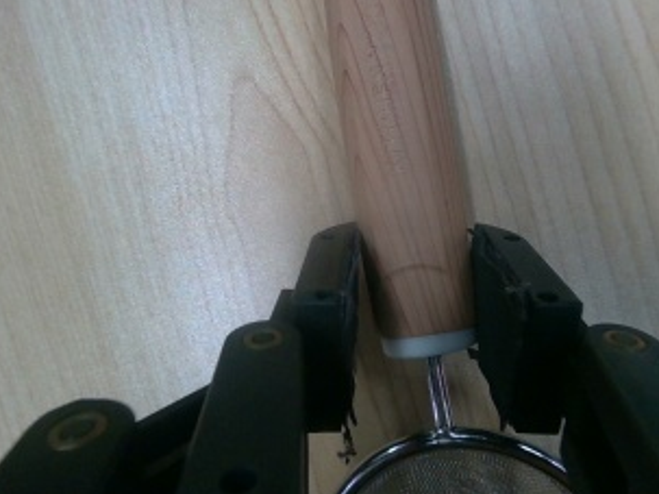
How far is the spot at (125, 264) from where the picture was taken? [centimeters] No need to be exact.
12 centimetres

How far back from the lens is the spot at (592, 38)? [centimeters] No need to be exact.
11 centimetres

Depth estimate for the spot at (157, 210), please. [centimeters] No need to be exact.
12 centimetres

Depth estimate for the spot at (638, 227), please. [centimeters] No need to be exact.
11 centimetres

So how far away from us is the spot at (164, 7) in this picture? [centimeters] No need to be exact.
12 centimetres

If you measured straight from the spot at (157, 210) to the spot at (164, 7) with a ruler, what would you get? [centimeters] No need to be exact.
5 centimetres

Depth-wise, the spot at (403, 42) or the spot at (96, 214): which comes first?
the spot at (403, 42)

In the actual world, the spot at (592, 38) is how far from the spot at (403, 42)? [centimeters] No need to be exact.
6 centimetres

